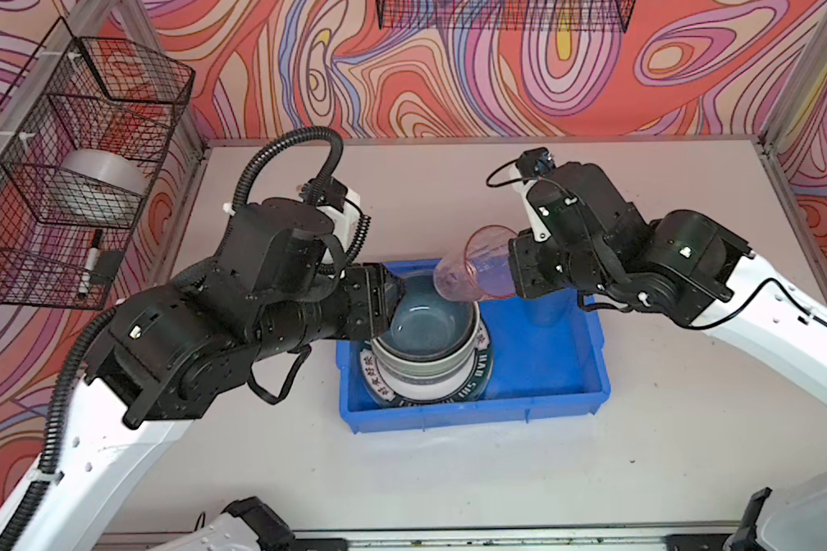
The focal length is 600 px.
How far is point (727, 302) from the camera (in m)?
0.448
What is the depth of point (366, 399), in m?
0.847
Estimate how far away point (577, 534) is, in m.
0.777
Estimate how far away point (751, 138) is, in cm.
128.4
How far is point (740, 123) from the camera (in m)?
1.284
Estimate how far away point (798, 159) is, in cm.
121.0
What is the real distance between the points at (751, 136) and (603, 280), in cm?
95.2
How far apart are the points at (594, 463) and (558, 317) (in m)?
0.222
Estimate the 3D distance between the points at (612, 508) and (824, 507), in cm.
30.8
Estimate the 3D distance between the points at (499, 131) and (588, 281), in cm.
76.8
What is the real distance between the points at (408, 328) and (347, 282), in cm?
35.6
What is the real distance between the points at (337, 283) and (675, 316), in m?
0.287
